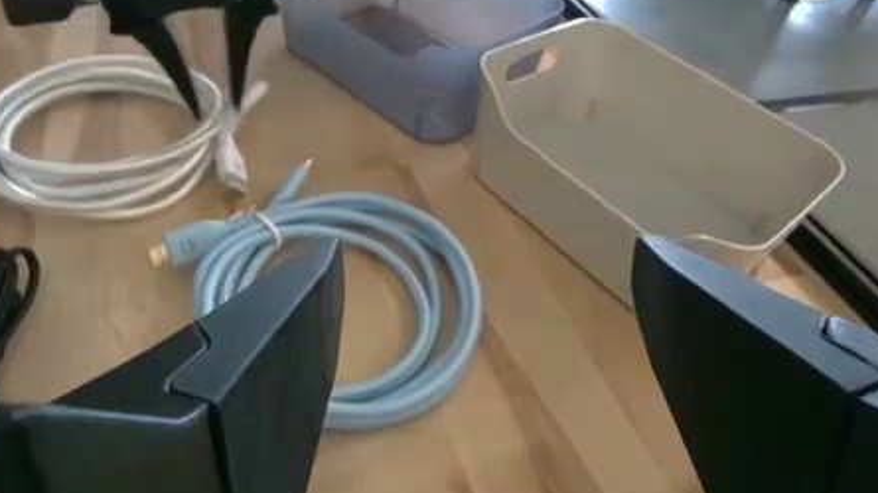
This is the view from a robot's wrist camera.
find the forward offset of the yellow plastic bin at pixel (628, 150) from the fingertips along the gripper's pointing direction 35.2 cm
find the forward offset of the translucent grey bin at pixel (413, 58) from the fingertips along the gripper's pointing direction 32.7 cm
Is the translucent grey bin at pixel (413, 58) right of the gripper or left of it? Left
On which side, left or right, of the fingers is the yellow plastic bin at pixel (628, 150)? Right
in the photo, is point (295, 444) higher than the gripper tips No
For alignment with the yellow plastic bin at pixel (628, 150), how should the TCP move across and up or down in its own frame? Right: 12.7 cm, down: 10.2 cm
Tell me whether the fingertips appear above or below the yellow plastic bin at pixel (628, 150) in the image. Below
